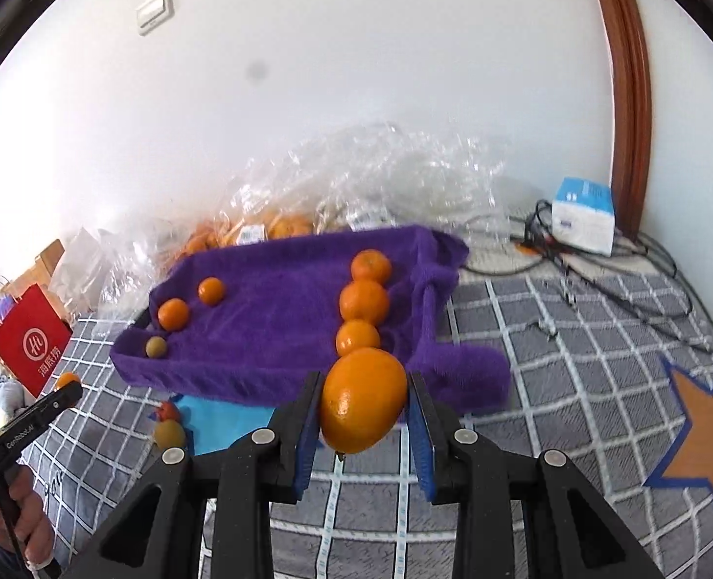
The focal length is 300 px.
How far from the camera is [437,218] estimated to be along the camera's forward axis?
38.6 cm

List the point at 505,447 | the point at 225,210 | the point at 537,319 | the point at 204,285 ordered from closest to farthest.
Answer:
the point at 505,447 → the point at 537,319 → the point at 204,285 → the point at 225,210

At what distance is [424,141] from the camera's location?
0.36 m

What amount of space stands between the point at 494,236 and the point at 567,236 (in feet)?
0.33

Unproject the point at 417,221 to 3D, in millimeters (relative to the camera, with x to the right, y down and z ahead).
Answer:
(78, -88, 376)

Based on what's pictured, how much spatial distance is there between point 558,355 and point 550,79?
43.3cm

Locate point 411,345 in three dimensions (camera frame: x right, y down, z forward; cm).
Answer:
(4.2, 4.3, 22.5)

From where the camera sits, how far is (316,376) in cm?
10.8

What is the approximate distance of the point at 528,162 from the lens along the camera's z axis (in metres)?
0.40

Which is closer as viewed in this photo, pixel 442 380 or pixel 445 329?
pixel 442 380

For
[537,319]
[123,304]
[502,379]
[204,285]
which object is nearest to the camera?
[502,379]

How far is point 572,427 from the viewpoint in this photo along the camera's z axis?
143 mm

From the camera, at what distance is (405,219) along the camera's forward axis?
374 millimetres

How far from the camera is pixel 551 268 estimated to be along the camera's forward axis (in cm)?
28.5

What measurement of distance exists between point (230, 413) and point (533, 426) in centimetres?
22.6

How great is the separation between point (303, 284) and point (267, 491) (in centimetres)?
28.1

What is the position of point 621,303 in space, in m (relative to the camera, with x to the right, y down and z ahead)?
(0.271, 0.011, 0.220)

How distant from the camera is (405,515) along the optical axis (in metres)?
0.13

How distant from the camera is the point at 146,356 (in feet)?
0.90

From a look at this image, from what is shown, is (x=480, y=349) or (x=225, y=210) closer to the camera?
(x=480, y=349)

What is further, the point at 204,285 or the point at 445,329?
the point at 204,285

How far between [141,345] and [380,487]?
0.29 m

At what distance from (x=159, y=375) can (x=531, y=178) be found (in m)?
0.57
